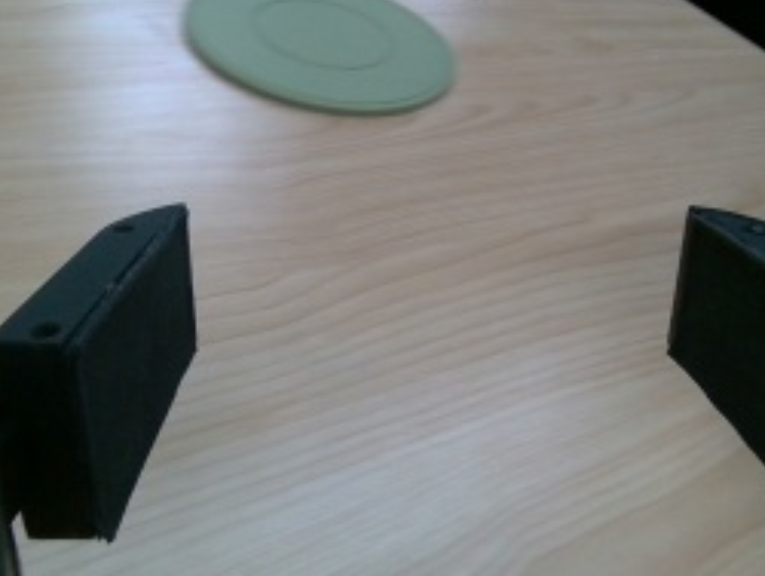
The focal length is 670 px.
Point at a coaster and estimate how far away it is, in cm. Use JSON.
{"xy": [307, 38], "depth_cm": 38.2}
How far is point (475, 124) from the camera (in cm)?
36.1
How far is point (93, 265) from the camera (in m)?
0.079
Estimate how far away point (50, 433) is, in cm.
6.6
